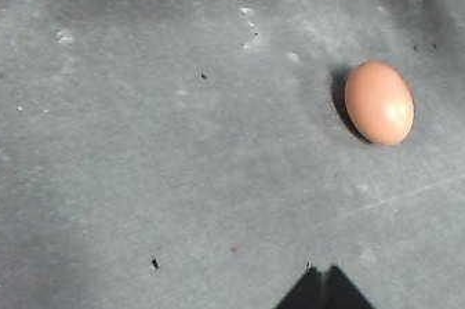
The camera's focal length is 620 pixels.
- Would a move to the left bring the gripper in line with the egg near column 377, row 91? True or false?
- false
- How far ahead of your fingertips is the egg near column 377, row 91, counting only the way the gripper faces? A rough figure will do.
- Around 29 cm to go.
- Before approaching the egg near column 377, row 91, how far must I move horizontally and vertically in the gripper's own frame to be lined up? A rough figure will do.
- Move 3 cm to the right and 5 cm down.
